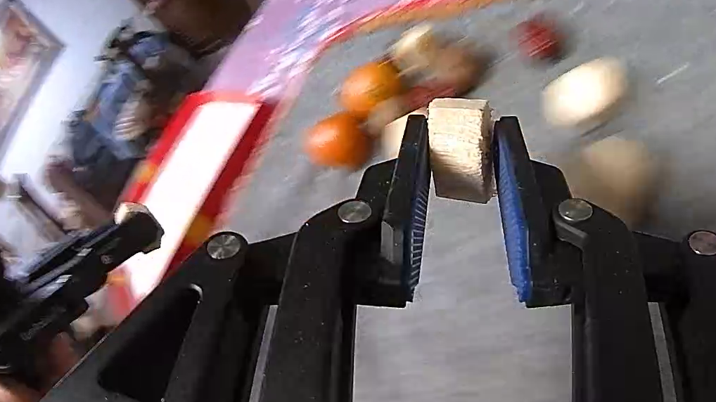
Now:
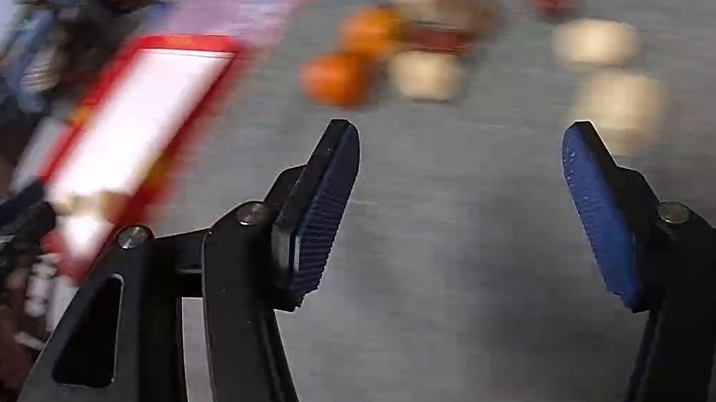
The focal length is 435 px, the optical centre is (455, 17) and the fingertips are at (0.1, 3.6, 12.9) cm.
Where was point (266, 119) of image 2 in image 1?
[284, 178]
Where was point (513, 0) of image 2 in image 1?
[506, 39]
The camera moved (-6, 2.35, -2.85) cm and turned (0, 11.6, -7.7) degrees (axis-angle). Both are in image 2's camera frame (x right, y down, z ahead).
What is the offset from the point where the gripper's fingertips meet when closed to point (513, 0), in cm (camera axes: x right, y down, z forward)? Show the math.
In image 1: (506, 39)
Lens distortion: small
With the camera's turn undone = (506, 39) rotated by (0, -11.6, 7.7) degrees = (414, 40)
Parallax in x = 414 − 513 = -99 px
Pixels from centre = 414 − 455 = -41 px
Depth = (focal length × move right − pixels from centre × move ahead) / parallax = (435 × (-6) − (-41) × (-2.85)) / (-99) = (-2610 − 116.85) / (-99) = -2726.85 / (-99) = 27.5 cm
Right of the camera = (x − centre x) × depth / focal length = (513 − 455) × 27.5 / 435 = 3.7 cm
Down from the camera = (y − centre y) × depth / focal length = (0 − 17) × 27.5 / 435 = -1.1 cm
Offset = (right, down, depth) − fingertips = (3.7, -1.1, 27.5) − (0.1, 3.6, 12.9) = (3.6, -4.7, 14.6) cm
Would the fingertips close on that exact spot? no
